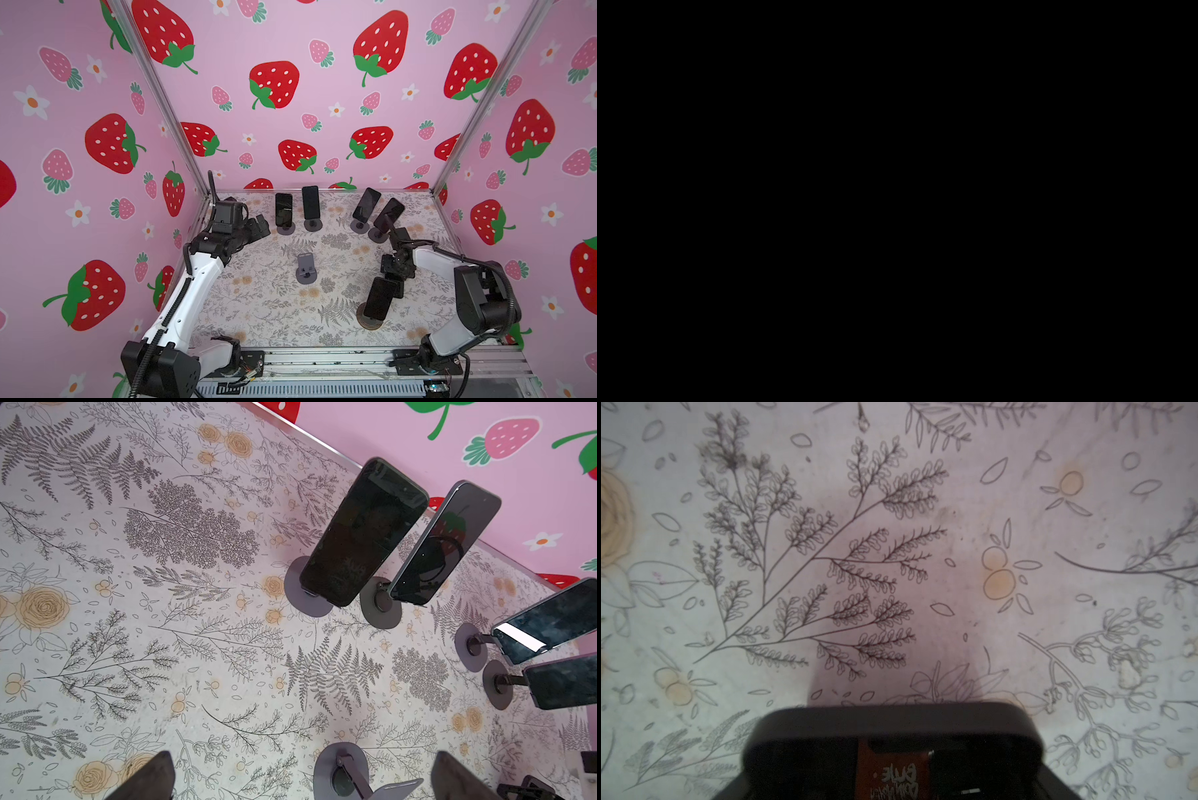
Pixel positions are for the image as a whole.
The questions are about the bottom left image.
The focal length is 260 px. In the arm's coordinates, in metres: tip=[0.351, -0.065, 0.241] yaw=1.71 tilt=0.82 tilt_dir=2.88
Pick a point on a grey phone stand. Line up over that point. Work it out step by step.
Grey phone stand: pixel (381, 799)
Where the gripper would land: (221, 718)
Gap right in the picture ≈ 0.147 m
Gap up in the picture ≈ -0.070 m
Picture right, in the arm's axes = (cos(yaw), sin(yaw)) = (cos(1.71), sin(1.71)) = (-0.139, 0.990)
Picture up, in the arm's axes = (-sin(yaw), cos(yaw)) = (-0.990, -0.139)
Move = gap right · picture right + gap up · picture up = 0.147 · (-0.139, 0.990) + (-0.070) · (-0.990, -0.139) = (0.049, 0.155) m
Target = tip + move = (0.351, -0.065) + (0.049, 0.155) = (0.400, 0.090) m
Distance to move = √(0.049² + 0.155²) = 0.163 m
Lined up to begin with (within 0.02 m)? 0.163 ≥ 0.02, so no
